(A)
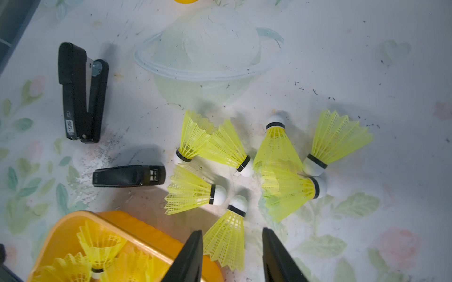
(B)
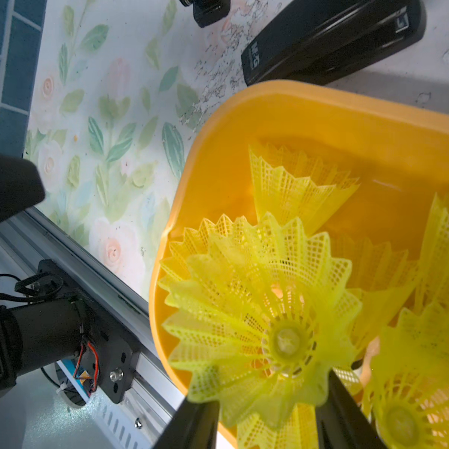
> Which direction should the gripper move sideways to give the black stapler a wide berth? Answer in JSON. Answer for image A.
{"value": "right"}
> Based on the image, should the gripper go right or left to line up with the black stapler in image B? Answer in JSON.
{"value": "right"}
